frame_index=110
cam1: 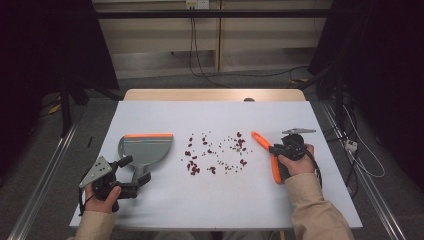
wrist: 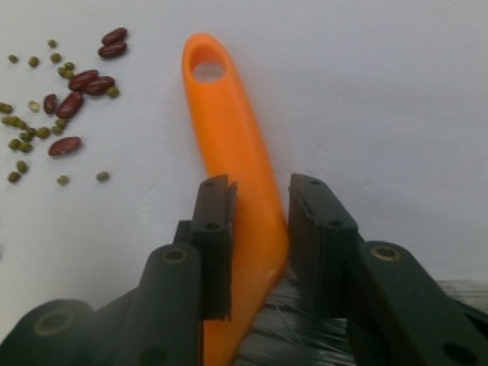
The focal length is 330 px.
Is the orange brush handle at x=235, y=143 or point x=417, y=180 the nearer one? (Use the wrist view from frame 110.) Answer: the orange brush handle at x=235, y=143
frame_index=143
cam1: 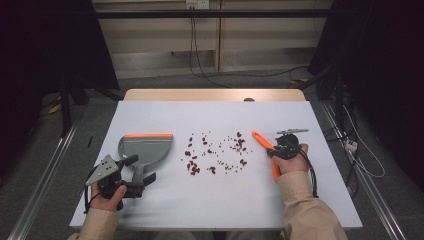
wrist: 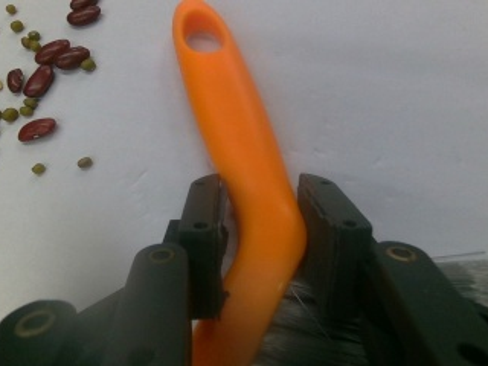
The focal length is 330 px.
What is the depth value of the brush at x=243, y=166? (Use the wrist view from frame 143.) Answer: 91 mm
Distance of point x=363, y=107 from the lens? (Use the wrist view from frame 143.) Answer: 123 mm
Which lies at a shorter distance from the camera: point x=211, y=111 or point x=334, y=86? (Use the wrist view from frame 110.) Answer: point x=211, y=111
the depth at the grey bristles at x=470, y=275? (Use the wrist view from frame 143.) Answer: 90 mm
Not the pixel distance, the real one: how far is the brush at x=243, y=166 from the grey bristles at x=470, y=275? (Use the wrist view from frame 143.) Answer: 67 mm
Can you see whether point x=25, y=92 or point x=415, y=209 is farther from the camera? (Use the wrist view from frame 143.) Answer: point x=25, y=92
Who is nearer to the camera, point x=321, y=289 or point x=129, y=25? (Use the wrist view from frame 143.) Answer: point x=321, y=289
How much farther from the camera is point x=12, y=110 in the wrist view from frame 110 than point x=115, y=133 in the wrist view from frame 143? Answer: 34 mm
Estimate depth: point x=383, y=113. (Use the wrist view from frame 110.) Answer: 138 mm
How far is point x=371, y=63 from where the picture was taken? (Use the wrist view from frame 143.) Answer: 130 mm
